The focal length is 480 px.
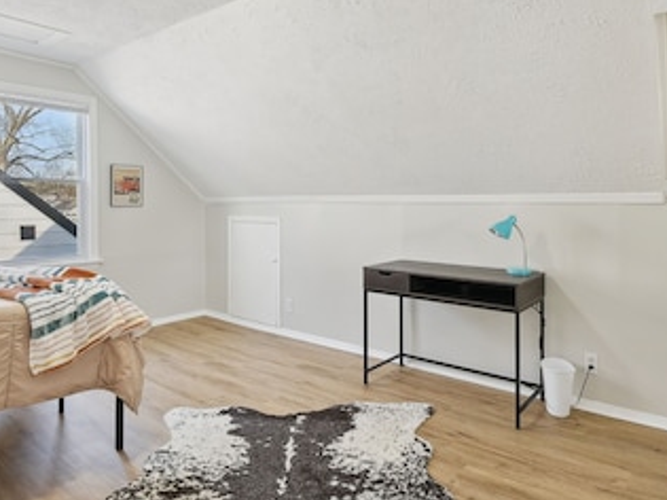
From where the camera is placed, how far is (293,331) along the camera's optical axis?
184 inches

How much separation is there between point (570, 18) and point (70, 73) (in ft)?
14.0

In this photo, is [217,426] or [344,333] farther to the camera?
[344,333]

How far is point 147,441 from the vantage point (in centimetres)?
275

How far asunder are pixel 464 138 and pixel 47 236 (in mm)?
3811

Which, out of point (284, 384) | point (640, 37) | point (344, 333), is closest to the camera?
point (640, 37)

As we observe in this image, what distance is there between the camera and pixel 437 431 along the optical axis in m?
2.77

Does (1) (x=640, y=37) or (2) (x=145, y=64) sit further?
(2) (x=145, y=64)

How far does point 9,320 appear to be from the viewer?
7.21ft

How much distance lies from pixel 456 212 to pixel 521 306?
974mm

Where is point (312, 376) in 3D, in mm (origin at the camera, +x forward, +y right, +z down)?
(3672, -140, 904)

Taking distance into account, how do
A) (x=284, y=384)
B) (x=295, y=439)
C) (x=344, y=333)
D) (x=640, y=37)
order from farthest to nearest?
(x=344, y=333), (x=284, y=384), (x=295, y=439), (x=640, y=37)

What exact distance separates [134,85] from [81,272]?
2094 mm

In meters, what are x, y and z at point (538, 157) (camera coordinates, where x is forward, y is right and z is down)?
(2.84, 1.27, -0.58)

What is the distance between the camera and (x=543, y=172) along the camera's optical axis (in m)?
2.93

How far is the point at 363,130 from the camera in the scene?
131 inches

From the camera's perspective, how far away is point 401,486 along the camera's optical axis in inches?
88.0

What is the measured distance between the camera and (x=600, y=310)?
2932 mm

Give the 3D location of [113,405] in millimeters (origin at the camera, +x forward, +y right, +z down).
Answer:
(3302, -1407, 977)

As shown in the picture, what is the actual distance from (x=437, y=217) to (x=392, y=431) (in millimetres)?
1605

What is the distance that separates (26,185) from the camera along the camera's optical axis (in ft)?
14.3

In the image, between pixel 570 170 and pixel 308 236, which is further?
pixel 308 236

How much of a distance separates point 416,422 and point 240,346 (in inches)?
80.9
